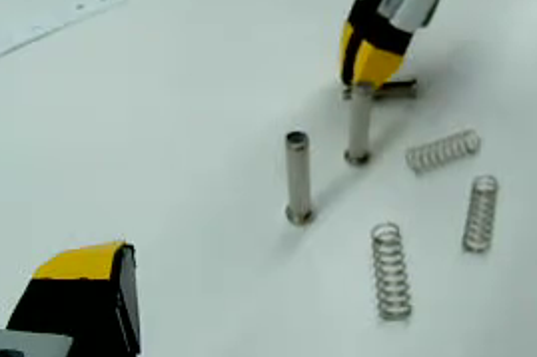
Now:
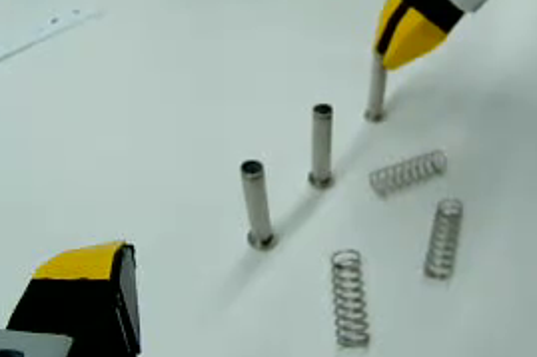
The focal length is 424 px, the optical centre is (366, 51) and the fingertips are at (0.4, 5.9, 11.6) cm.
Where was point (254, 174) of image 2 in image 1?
[298, 144]
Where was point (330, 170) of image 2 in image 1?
[367, 147]
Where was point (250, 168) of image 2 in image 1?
[295, 138]
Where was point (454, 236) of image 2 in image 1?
[491, 211]
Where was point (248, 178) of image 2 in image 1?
[292, 148]
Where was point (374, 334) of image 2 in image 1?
[415, 307]
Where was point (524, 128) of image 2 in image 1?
out of view
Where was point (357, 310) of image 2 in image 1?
[400, 282]
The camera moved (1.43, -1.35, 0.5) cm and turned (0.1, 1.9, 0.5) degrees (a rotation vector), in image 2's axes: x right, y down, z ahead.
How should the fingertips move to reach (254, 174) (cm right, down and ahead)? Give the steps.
In image 1: (298, 144)
Lens distortion: too large to triangulate
Depth ≈ 18.8 cm
Right of the camera ≈ -5.2 cm
Down from the camera ≈ 5.8 cm
Offset = (right, down, depth) - fingertips = (-5.2, 5.8, 18.8) - (0.4, 5.9, 11.6) = (-5.6, -0.1, 7.2) cm
Would the fingertips close on that exact spot? no
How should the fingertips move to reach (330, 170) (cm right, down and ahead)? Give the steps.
In image 1: (367, 147)
Lens distortion: small
Corrected for the turn = (367, 147) rotated by (-0.1, -1.9, -0.5) degrees = (354, 148)
Disparity in x = 354 - 330 = 24 px
Pixels from centre = 354 - 366 = -12 px
Depth = (focal length × move right - pixels from centre × move ahead) / disparity = (424 × 1.43 - (-12) × 0.5) / 24 = (606.32 - (-6)) / 24 = 612.32 / 24 = 25.5 cm
Right of the camera ≈ -2.2 cm
Down from the camera ≈ 7.4 cm
Offset = (right, down, depth) - fingertips = (-2.2, 7.4, 25.5) - (0.4, 5.9, 11.6) = (-2.6, 1.5, 13.9) cm
Would the fingertips close on that exact spot? no
